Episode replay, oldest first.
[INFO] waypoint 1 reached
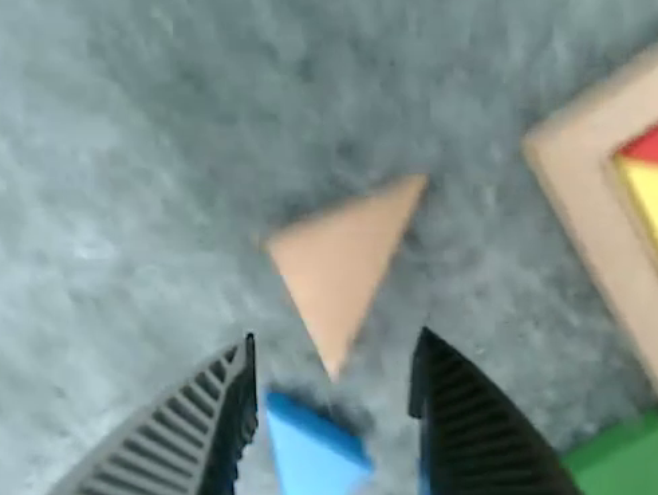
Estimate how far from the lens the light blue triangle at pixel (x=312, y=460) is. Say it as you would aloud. one hundred forty-one millimetres
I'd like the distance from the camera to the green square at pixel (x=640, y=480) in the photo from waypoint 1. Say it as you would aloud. one hundred forty-seven millimetres
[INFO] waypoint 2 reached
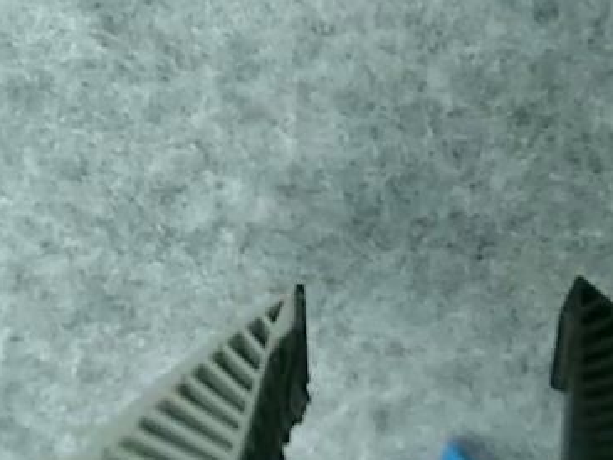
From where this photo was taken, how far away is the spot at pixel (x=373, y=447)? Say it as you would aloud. one hundred forty-seven millimetres
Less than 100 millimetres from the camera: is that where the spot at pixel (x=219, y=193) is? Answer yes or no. no
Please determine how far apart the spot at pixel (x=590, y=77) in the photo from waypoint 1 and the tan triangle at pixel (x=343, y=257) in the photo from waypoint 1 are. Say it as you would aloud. fifty-seven millimetres
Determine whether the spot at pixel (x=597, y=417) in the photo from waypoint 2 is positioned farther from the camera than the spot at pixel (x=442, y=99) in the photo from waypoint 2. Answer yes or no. no
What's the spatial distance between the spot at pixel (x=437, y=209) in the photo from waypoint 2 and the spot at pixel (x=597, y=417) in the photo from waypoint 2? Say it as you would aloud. fifty-five millimetres
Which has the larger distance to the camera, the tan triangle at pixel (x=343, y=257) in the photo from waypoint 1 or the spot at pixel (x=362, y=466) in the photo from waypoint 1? the spot at pixel (x=362, y=466) in the photo from waypoint 1
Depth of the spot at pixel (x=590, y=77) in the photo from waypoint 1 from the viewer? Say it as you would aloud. one hundred seventeen millimetres
